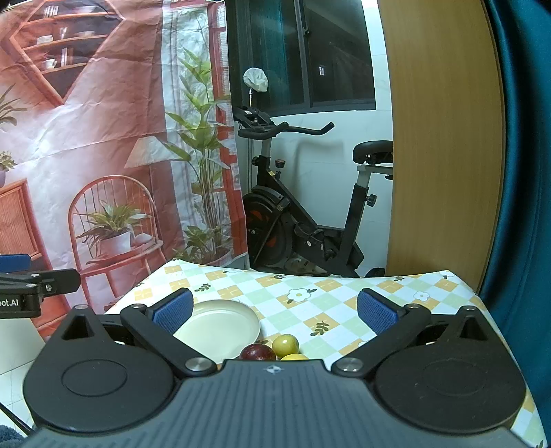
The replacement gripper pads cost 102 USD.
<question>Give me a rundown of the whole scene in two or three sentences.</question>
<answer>A dark gripper reaches over a table with a checkered cloth, where a round pale plate sits next to some fruit. Behind the table are an exercise bike, a window and a tan panel. A printed backdrop with a chair and plants hangs on the left, and a teal curtain hangs on the right.</answer>
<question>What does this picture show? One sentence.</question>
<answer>It shows a robot gripper in front of a table with a plate and fruit on a checkered cloth, with an exercise bike behind it.</answer>
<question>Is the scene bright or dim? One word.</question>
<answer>Bright</answer>
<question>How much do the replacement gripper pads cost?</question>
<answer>The replacement gripper pads cost 102 USD.</answer>
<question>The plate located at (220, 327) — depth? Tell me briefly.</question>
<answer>0.487 m, roughly.</answer>
